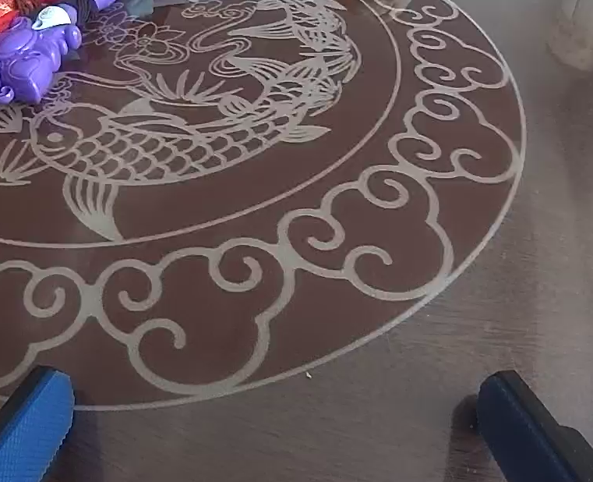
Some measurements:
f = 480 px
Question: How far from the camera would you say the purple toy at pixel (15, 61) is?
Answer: approximately 0.161 metres

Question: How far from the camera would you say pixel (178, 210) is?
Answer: approximately 0.144 metres

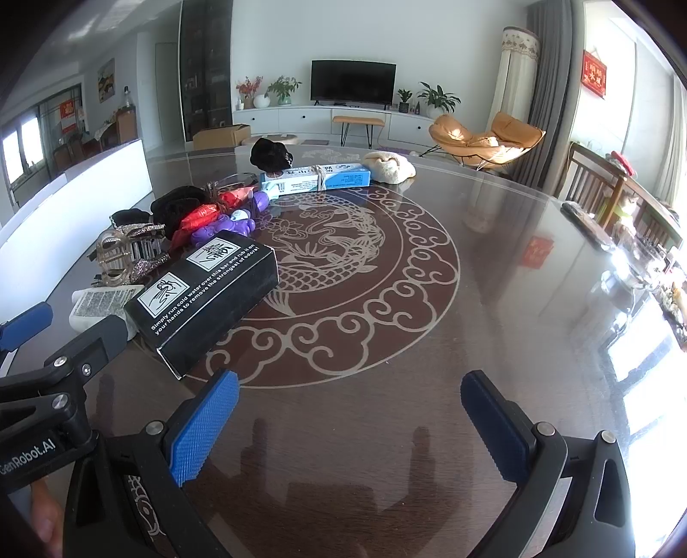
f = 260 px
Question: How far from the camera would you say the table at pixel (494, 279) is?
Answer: approximately 0.216 metres

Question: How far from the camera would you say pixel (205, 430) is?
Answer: approximately 0.074 metres

